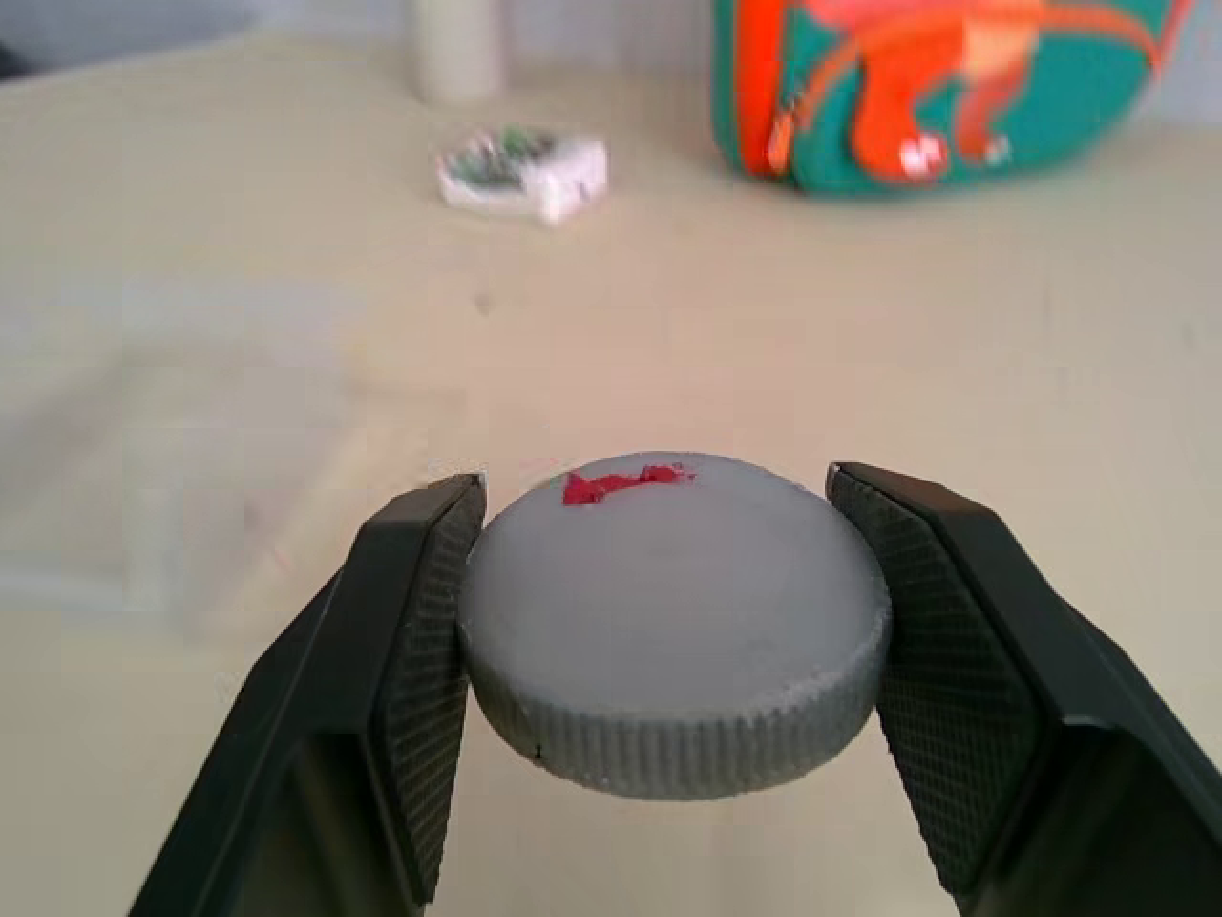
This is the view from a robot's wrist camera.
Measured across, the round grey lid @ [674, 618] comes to 0.04 m.
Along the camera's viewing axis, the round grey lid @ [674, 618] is 0.07 m out.
